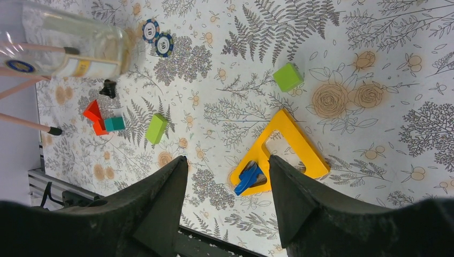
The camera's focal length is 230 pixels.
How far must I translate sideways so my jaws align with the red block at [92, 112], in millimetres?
left: 287
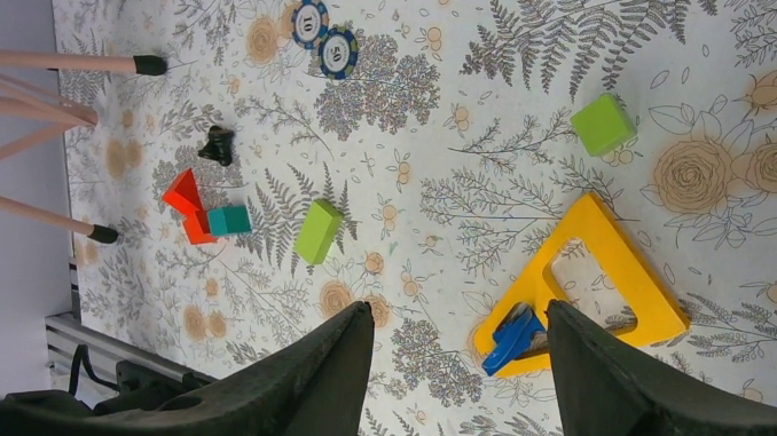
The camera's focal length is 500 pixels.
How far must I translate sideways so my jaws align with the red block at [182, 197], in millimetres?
left: 275
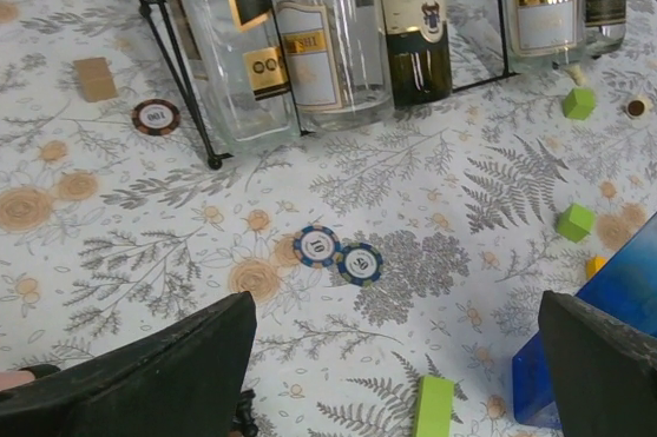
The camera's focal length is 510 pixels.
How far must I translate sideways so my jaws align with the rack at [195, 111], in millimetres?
left: 170
